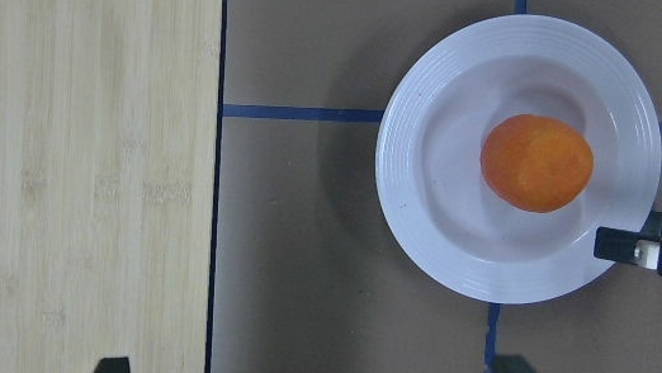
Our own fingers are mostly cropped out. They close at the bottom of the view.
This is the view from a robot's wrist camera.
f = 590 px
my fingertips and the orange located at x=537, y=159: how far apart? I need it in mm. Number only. 314
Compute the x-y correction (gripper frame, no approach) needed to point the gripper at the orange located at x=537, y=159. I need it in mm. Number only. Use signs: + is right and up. (179, 30)
